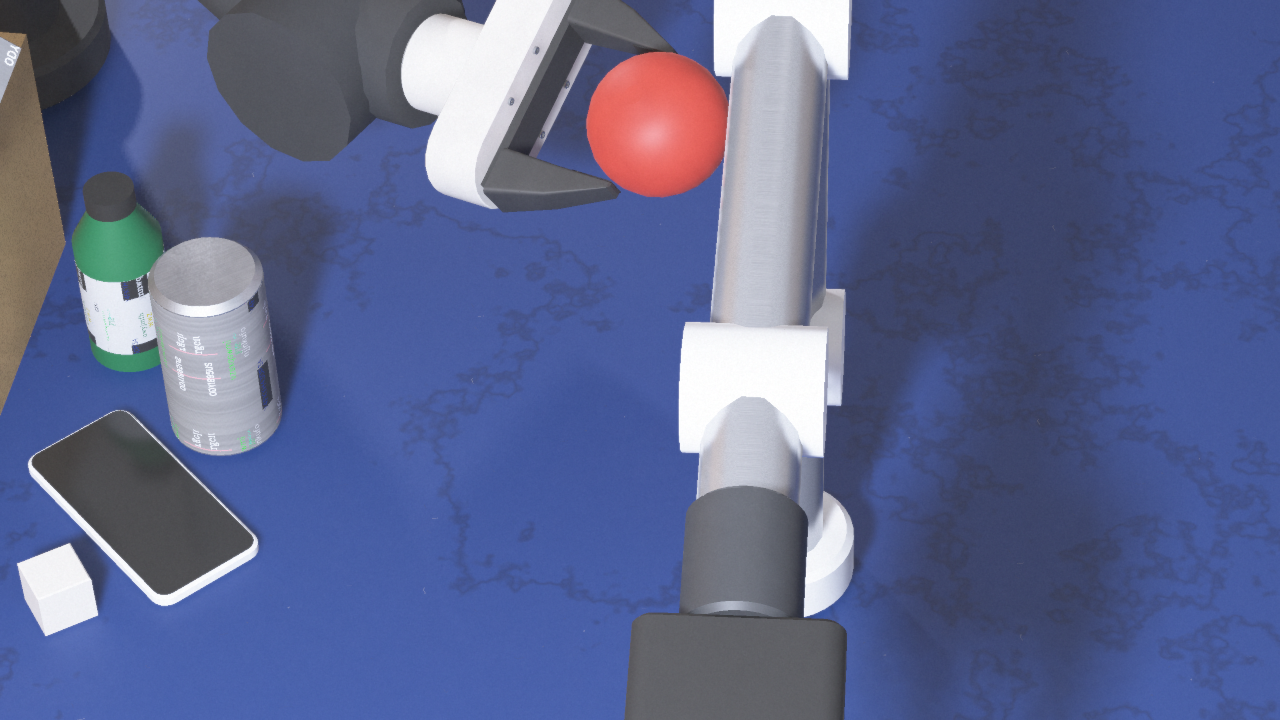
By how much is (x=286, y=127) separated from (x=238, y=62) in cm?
4.9

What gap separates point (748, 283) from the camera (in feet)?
5.903

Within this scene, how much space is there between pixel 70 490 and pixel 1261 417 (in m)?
0.699

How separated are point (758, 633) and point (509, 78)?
57.7 cm

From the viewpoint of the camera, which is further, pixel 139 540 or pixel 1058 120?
pixel 1058 120

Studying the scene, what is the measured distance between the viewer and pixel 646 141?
2112mm

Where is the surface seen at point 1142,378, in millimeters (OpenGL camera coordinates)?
(299, -11, -2246)

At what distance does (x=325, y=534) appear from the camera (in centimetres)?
217.6

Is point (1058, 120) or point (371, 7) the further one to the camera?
point (1058, 120)

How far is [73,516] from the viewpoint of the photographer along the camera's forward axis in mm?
2186

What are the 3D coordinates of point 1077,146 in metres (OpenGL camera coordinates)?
(0.278, 0.136, -2.395)

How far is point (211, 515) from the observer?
2178mm

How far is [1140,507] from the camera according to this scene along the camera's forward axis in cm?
217.2

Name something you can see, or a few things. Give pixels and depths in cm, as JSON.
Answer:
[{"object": "can", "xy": [215, 345], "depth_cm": 215.5}, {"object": "bottle", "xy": [117, 272], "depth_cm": 221.8}]

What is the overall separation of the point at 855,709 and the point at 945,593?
0.327ft

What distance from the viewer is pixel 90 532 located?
2174mm

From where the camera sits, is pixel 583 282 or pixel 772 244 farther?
pixel 583 282

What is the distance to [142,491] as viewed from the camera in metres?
2.194
